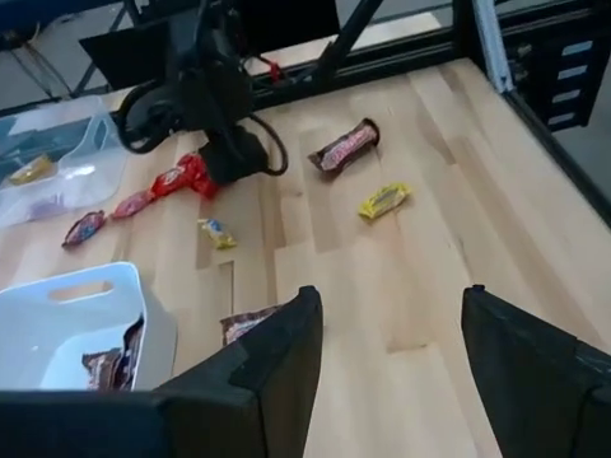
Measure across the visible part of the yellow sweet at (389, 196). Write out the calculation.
True size ≈ 6.1 cm
Opposite edges: (359, 214), (407, 187)
Apparent size = √((407 − 359)² + (214 − 187)²) = 55 px
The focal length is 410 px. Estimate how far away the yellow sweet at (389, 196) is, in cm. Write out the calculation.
Distance = focal length × true size / apparent size = 410 × 6.1 / 55 = 45.5 cm
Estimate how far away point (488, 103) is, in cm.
53.5
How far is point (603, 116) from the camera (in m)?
1.660
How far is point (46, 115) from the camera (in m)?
0.605
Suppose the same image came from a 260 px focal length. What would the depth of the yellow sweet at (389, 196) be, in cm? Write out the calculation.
Distance = focal length × true size / apparent size = 260 × 6.1 / 55 = 28.8 cm
